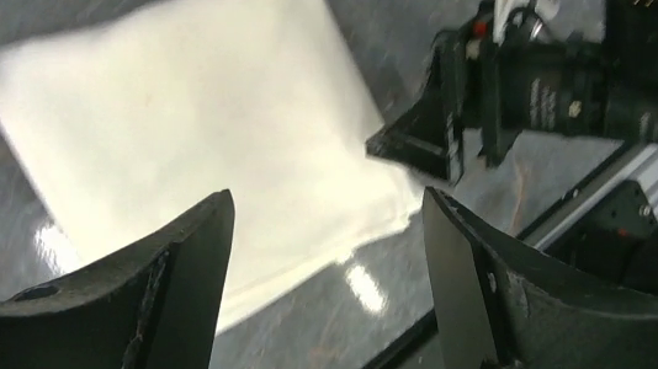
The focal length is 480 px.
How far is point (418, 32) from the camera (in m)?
0.44
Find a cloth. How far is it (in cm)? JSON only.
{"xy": [228, 85], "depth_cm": 37.9}
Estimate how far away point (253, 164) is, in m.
0.39
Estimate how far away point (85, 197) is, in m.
0.35
